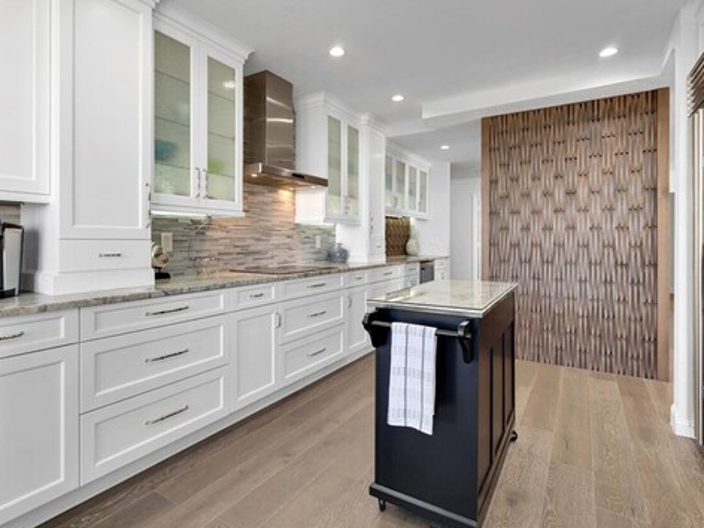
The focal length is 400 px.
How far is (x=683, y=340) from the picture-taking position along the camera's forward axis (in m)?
2.59

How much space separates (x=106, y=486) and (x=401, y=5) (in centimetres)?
299

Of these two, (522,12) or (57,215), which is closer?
(57,215)

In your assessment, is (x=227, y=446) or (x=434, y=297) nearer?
(x=434, y=297)

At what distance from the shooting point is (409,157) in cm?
614

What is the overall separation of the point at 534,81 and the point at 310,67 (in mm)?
1960

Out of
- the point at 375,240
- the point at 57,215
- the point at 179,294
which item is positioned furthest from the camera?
the point at 375,240

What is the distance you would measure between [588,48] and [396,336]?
2.72 meters

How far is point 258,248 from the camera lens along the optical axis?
360 centimetres

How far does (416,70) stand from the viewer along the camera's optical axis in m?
3.28

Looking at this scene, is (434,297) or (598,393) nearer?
(434,297)

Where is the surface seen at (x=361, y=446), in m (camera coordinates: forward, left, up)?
(2.39, -0.04, -1.05)

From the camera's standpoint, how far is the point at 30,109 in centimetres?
169

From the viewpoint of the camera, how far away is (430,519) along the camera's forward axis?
5.64 ft

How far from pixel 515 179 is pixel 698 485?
2.72m

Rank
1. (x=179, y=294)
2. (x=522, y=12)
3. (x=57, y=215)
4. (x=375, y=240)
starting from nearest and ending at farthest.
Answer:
(x=57, y=215)
(x=179, y=294)
(x=522, y=12)
(x=375, y=240)

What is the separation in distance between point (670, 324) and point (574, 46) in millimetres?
2703

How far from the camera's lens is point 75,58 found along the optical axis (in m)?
1.78

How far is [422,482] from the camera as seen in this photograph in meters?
1.75

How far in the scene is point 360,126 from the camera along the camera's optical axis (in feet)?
14.5

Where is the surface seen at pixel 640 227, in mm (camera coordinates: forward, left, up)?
(3589, -2437, 324)

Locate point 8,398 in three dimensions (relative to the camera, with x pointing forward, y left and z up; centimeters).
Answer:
(144, 128, -50)

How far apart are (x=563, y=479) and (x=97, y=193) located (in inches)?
106
